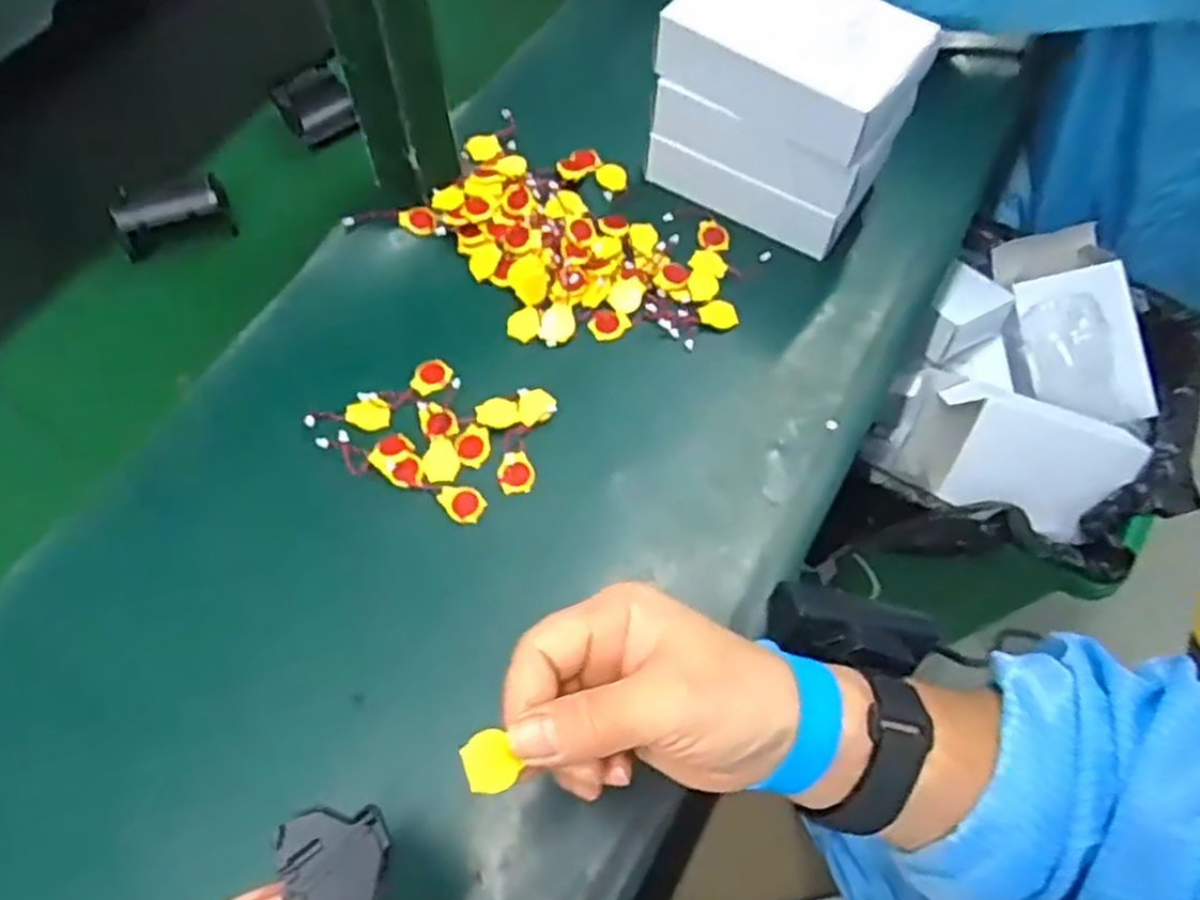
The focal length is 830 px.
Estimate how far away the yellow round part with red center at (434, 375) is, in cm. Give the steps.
Edge pixels: (411, 378), (454, 378)
Physical size ≈ 2.5 cm
Size in the image = 454 - 411 = 43 px
Depth = focal length · physical size / size in the image = 830 · 2.5 / 43 = 48.3 cm
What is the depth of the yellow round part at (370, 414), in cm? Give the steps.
Edge pixels: (344, 414), (391, 414)
Physical size ≈ 2.8 cm
Size in the image = 391 - 344 = 47 px
Depth = focal length · physical size / size in the image = 830 · 2.8 / 47 = 49.4 cm
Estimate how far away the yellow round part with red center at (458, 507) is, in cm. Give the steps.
Edge pixels: (438, 503), (487, 503)
Physical size ≈ 2.7 cm
Size in the image = 487 - 438 = 49 px
Depth = focal length · physical size / size in the image = 830 · 2.7 / 49 = 45.7 cm
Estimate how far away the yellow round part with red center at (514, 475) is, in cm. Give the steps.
Edge pixels: (516, 450), (516, 494)
Physical size ≈ 2.5 cm
Size in the image = 494 - 450 = 44 px
Depth = focal length · physical size / size in the image = 830 · 2.5 / 44 = 47.2 cm
